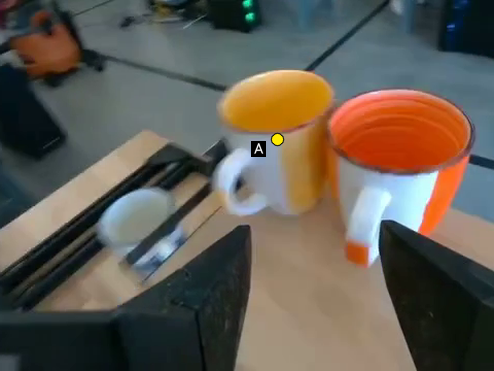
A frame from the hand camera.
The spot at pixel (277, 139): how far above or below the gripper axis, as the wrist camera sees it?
0.4 centimeters up in the wrist view.
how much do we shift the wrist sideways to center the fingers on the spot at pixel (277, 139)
My estimate is 1.5 centimeters to the left.
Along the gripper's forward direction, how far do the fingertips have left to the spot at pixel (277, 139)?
About 13.5 centimeters, forward only.
